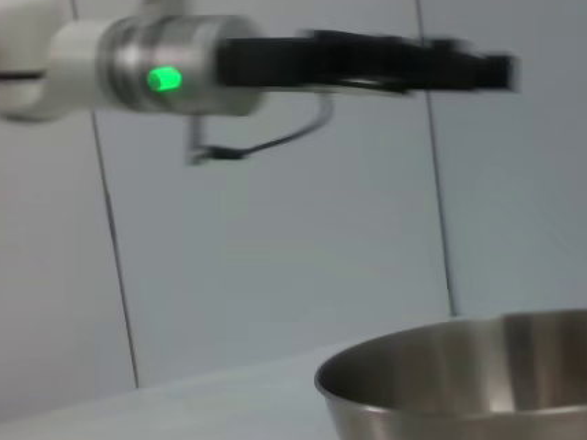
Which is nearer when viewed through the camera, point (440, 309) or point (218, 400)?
point (218, 400)

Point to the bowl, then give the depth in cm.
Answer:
[534,436], 34.5 cm

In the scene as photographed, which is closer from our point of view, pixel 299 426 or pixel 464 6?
pixel 299 426

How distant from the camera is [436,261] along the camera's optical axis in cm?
99.2

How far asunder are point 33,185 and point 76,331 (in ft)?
0.49

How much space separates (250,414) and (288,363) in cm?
17.2

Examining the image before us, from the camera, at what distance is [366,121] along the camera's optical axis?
953 mm

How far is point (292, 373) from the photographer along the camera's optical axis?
83.8 cm

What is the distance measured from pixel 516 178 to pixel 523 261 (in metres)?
0.09

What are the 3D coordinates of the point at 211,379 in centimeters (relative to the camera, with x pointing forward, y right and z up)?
(86.8, -8.6, -16.7)

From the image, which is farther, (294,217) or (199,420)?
(294,217)

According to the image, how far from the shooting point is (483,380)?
1.672 feet

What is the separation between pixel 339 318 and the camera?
3.099 feet

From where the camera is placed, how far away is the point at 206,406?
0.76 meters

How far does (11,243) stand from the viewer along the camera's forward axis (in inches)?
32.06

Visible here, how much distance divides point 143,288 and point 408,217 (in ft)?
1.05

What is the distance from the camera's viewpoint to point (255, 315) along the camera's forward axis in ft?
2.97

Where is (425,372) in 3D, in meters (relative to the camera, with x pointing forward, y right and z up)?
(0.510, 0.082, -0.095)
